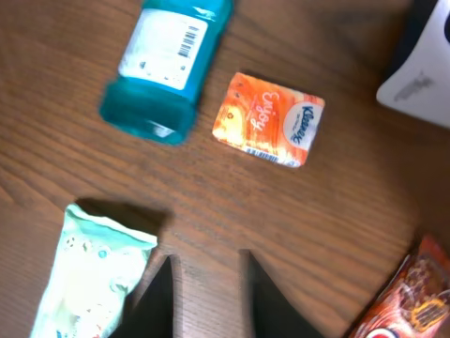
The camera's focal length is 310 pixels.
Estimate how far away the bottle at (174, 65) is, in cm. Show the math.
Real size ≈ 6.5 cm
Endpoints: (127, 49), (204, 75)
Size in the image = √((204 - 127)² + (75 - 49)²) = 81 px
Depth = focal length · real size / size in the image = 310 · 6.5 / 81 = 24.9 cm
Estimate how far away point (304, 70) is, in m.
0.27
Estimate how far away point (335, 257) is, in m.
0.25
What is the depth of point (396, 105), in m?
0.25
